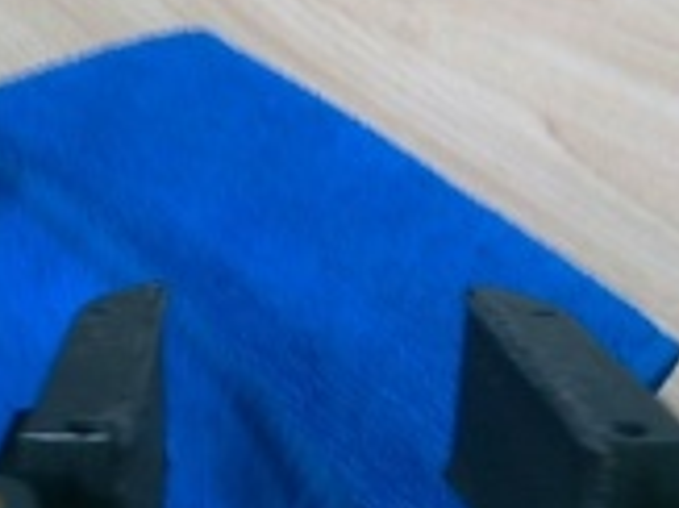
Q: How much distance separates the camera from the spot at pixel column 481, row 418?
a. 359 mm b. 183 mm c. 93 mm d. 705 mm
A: c
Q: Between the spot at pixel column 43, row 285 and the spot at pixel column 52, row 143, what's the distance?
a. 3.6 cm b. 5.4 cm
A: b
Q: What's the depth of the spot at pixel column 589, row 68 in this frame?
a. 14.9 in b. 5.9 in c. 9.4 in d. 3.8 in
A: c
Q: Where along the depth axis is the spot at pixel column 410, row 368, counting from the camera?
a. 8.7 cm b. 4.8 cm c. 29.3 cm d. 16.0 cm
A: d
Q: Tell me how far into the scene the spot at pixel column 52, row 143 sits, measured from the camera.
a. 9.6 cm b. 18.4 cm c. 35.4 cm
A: b
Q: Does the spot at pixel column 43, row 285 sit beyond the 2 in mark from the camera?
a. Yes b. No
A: a
